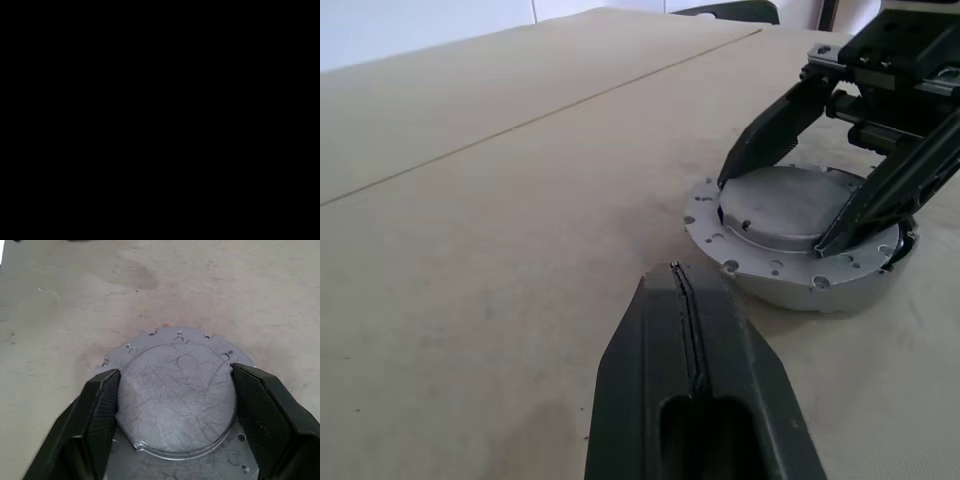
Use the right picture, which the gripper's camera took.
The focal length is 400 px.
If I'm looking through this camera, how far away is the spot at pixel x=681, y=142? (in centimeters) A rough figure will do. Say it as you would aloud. Thirty centimetres
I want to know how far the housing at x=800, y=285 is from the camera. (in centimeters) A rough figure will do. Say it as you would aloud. Fifteen centimetres
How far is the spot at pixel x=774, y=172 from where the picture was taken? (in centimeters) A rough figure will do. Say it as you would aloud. Nineteen centimetres
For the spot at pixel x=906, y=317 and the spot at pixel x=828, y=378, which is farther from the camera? The spot at pixel x=906, y=317
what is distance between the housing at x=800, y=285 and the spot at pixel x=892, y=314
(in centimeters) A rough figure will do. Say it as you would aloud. Six centimetres
